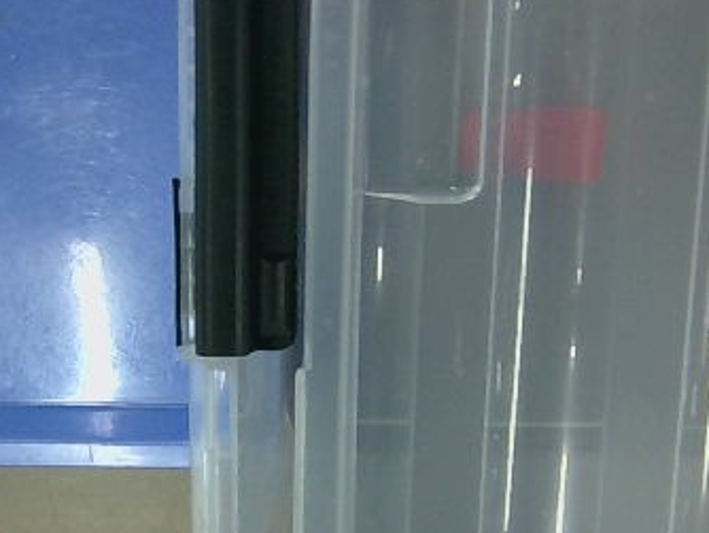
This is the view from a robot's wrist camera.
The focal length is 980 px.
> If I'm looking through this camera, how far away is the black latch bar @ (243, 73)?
29.6 centimeters
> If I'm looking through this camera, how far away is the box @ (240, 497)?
31.7 centimeters
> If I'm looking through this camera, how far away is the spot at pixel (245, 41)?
29.6 centimeters
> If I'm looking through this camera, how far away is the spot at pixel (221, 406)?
30.8 centimeters
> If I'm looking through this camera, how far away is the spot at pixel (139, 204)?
46.9 centimeters
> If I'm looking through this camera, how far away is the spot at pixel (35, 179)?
46.6 centimeters
